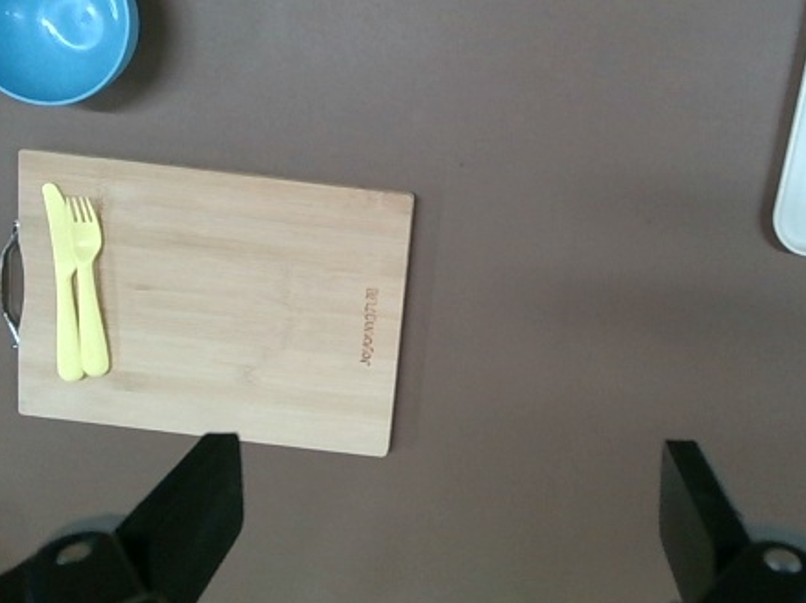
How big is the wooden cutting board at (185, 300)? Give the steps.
Actual size ~ 32.3 cm
Opposite edges: (24, 282), (399, 325)
Size in pixels = sqrt((399 - 24)**2 + (325 - 282)**2) = 377 px
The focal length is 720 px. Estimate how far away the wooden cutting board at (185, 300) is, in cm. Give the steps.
Depth = focal length * actual size / size in pixels = 720 * 32.3 / 377 = 61.7 cm
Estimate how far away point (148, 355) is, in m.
0.616
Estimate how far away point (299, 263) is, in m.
0.603
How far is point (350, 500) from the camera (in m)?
0.653
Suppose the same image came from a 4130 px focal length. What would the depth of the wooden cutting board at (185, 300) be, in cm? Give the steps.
Depth = focal length * actual size / size in pixels = 4130 * 32.3 / 377 = 353.8 cm
